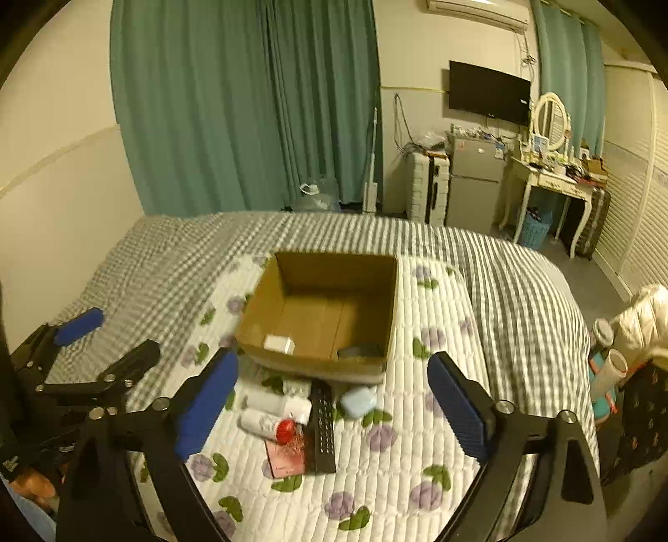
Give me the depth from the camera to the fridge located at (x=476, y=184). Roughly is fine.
159 cm
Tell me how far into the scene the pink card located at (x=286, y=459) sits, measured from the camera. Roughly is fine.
29 cm
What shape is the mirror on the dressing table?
The mirror is oval.
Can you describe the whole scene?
A bed with a checked cover and a white floral quilted pad fills the middle of a bedroom, with an open cardboard box and several small items on it. Behind it are green curtains, a wall-mounted TV, a small fridge, a suitcase and a white dressing table. Black gripper jaws with blue pads reach in from the bottom of the view.
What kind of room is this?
A bedroom
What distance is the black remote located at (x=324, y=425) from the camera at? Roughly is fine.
32 cm
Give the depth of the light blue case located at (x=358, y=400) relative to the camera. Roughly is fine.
35 cm
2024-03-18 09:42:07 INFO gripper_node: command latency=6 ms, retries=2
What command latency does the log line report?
6 ms
